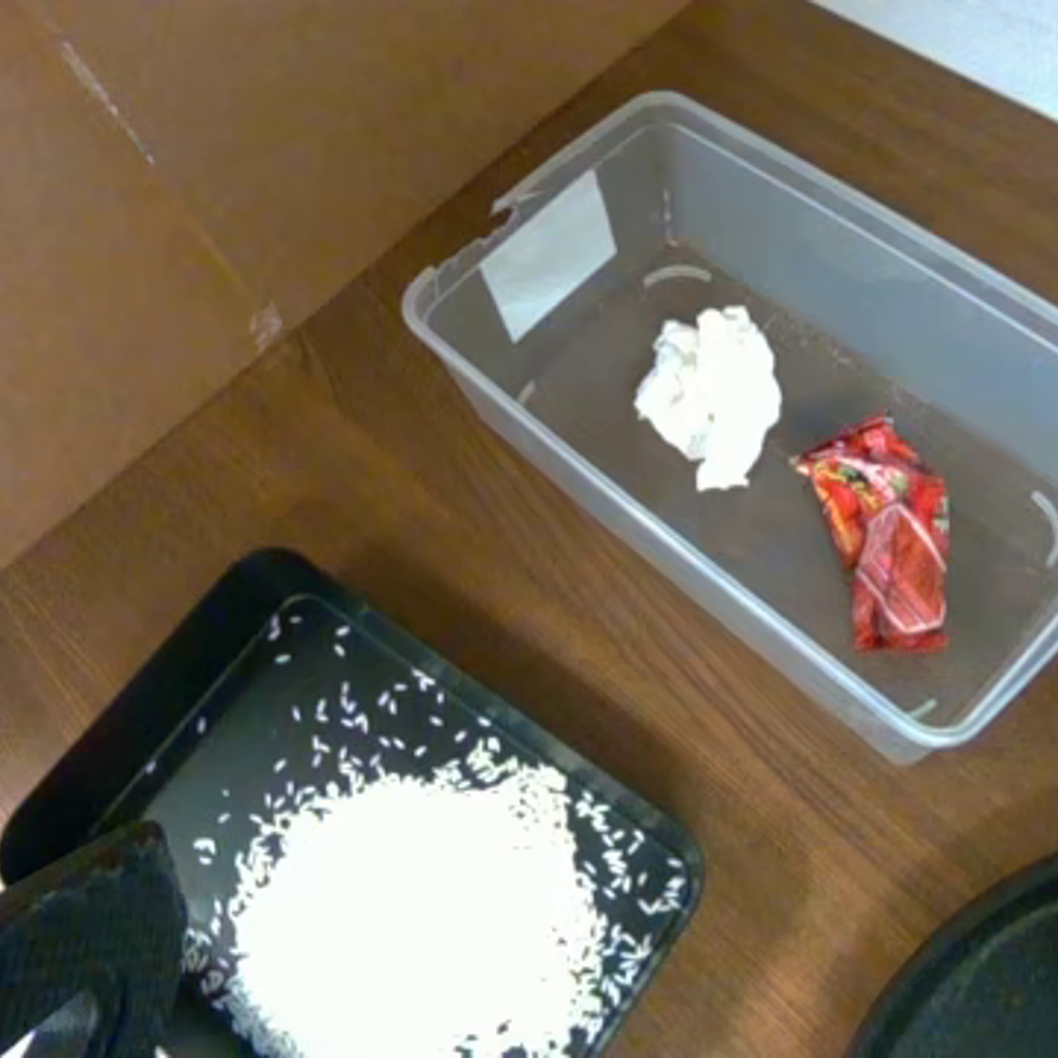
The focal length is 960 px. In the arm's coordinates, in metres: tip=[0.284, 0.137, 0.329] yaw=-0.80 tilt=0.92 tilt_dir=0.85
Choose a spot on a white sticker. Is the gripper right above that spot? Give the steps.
White sticker: pixel (562, 245)
Spot straight below the gripper: (737, 974)
Gap right in the picture ≈ -0.079 m
Gap up in the picture ≈ 0.345 m
Picture right, in the arm's axes = (cos(yaw), sin(yaw)) = (cos(-0.80), sin(-0.80)) = (0.697, -0.717)
Picture up, in the arm's axes = (-sin(yaw), cos(yaw)) = (0.717, 0.697)
Move = gap right × picture right + gap up × picture up = -0.079 × (0.697, -0.717) + 0.345 × (0.717, 0.697) = (0.192, 0.297) m
New position = tip + move = (0.284, 0.137) + (0.192, 0.297) = (0.476, 0.434) m
Distance to move = √(0.192² + 0.297²) = 0.354 m
Lined up (within 0.02 m)? 0.354 ≥ 0.02, so no
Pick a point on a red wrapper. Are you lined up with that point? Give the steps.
Red wrapper: pixel (880, 495)
Spot straight below the gripper: (737, 974)
Gap right in the picture ≈ 0.074 m
Gap up in the picture ≈ 0.204 m
Picture right, in the arm's axes = (cos(yaw), sin(yaw)) = (cos(-0.80), sin(-0.80)) = (0.697, -0.717)
Picture up, in the arm's axes = (-sin(yaw), cos(yaw)) = (0.717, 0.697)
Move = gap right × picture right + gap up × picture up = 0.074 × (0.697, -0.717) + 0.204 × (0.717, 0.697) = (0.198, 0.089) m
New position = tip + move = (0.284, 0.137) + (0.198, 0.089) = (0.482, 0.226) m
Distance to move = √(0.198² + 0.089²) = 0.217 m
Lined up (within 0.02 m)? 0.217 ≥ 0.02, so no
